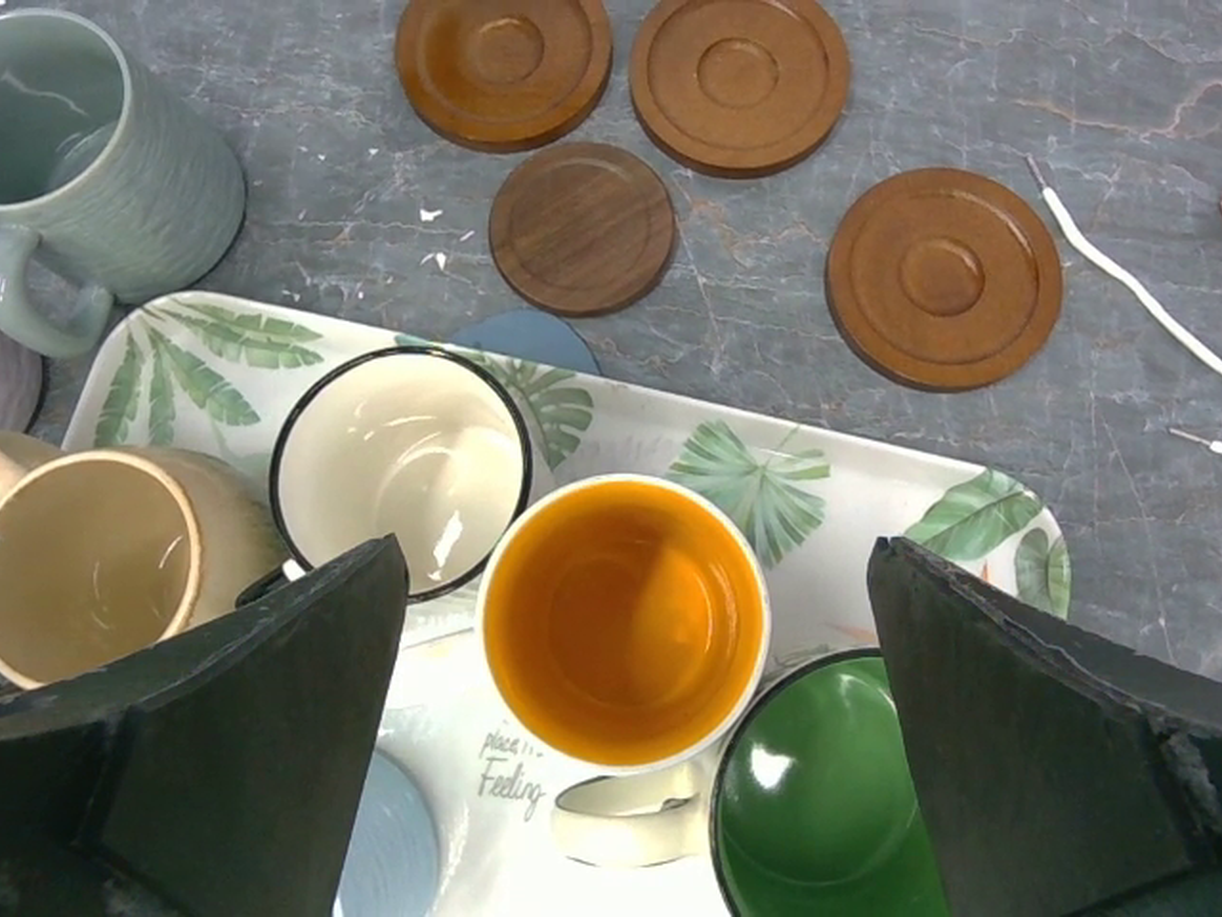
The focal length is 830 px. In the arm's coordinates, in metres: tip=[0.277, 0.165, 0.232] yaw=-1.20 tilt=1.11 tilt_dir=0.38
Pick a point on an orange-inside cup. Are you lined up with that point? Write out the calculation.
Orange-inside cup: at (621, 597)
Spot straight below the gripper: (648, 606)
Error right in the picture ≈ -0.011 m
Error up in the picture ≈ 0.004 m
Picture right, in the arm's axes = (cos(yaw), sin(yaw)) = (cos(-1.20), sin(-1.20)) = (0.362, -0.932)
Picture up, in the arm's axes = (-sin(yaw), cos(yaw)) = (0.932, 0.362)
Move = error right × picture right + error up × picture up = -0.011 × (0.362, -0.932) + 0.004 × (0.932, 0.362) = (0.000, 0.012) m
Goal = tip + move = (0.277, 0.165) + (0.000, 0.012) = (0.277, 0.177) m
Length of the move = √(0.000² + 0.012²) = 0.012 m
Lined up (within 0.02 m)? 0.012 < 0.02, so yes
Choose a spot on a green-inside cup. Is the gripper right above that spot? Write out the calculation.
Green-inside cup: at (818, 835)
Spot straight below the gripper: (648, 606)
Error right in the picture ≈ 0.070 m
Error up in the picture ≈ -0.091 m
Picture right, in the arm's axes = (cos(yaw), sin(yaw)) = (cos(-1.20), sin(-1.20)) = (0.362, -0.932)
Picture up, in the arm's axes = (-sin(yaw), cos(yaw)) = (0.932, 0.362)
Move = error right × picture right + error up × picture up = 0.070 × (0.362, -0.932) + (-0.091) × (0.932, 0.362) = (-0.059, -0.098) m
Goal = tip + move = (0.277, 0.165) + (-0.059, -0.098) = (0.218, 0.067) m
Length of the move = √((-0.059)² + (-0.098)²) = 0.114 m
Lined up (within 0.02 m)? 0.114 ≥ 0.02, so no
